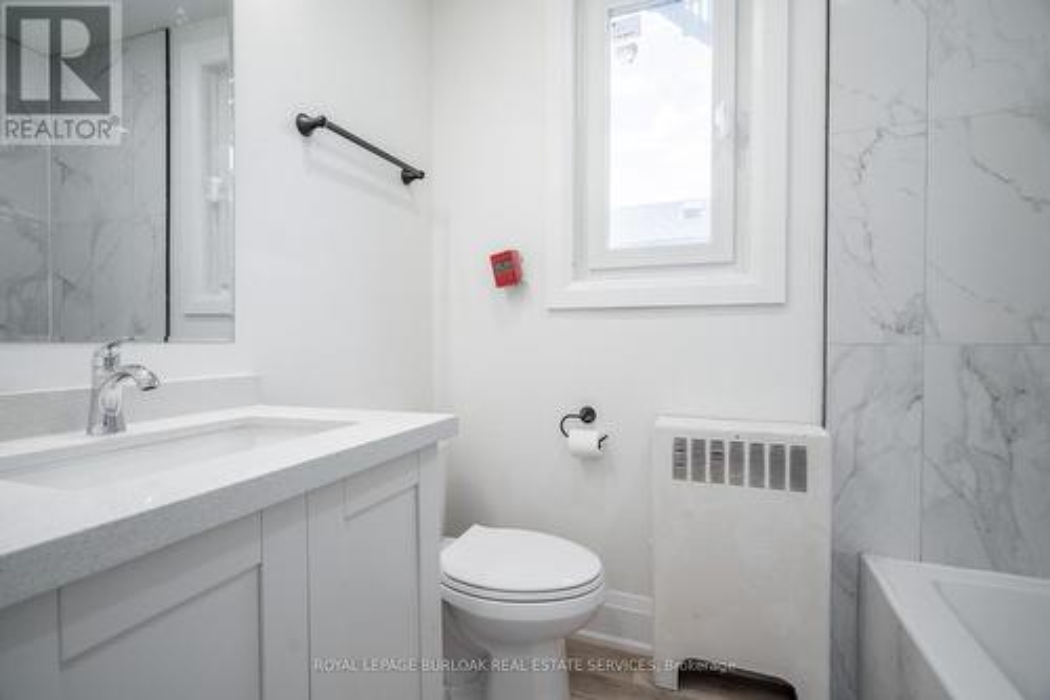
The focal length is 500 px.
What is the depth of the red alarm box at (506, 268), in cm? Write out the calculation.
Opposite edges: (506, 249), (506, 288)
Physical span ≈ 14.0 cm
Apparent span = 288 − 249 = 39 px
Distance from the camera = focal length × physical span / apparent span = 500 × 14.0 / 39 = 179.5 cm
